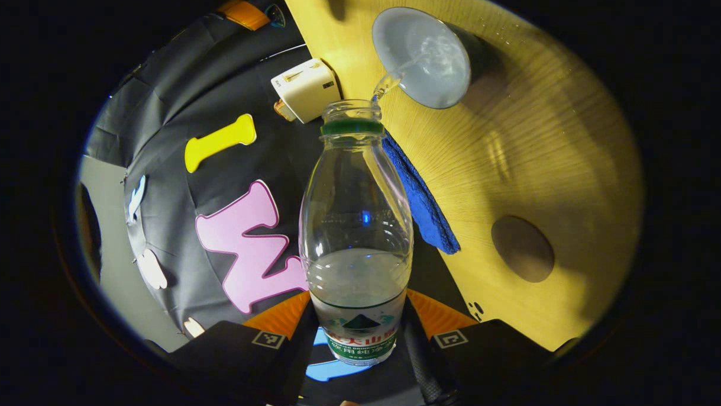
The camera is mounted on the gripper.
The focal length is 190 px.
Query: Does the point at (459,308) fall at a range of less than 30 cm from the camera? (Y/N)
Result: N
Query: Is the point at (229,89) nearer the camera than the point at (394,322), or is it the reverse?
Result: the point at (394,322)
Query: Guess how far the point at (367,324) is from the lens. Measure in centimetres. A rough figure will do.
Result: 9 cm
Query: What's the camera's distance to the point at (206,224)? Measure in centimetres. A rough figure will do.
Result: 42 cm
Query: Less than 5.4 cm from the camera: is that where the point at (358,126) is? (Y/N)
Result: N
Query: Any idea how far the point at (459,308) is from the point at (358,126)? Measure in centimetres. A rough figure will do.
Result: 66 cm
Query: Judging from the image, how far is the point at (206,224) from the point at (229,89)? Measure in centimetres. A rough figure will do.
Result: 44 cm
